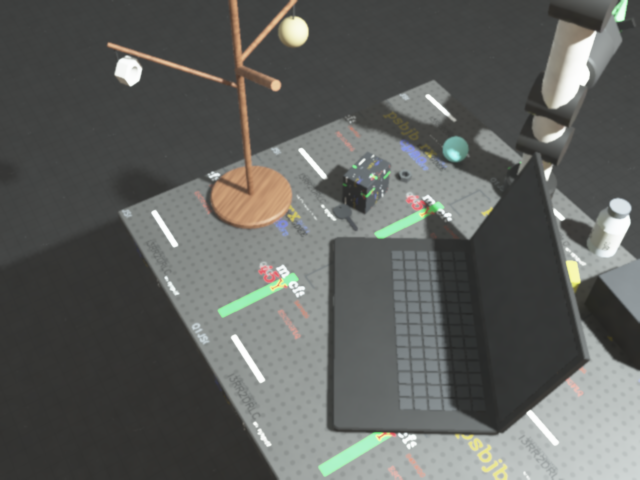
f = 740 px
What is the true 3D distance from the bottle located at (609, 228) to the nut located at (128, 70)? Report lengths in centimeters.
72.2
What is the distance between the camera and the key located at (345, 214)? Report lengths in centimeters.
118.3
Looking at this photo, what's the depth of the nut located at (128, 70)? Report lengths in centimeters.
98.5
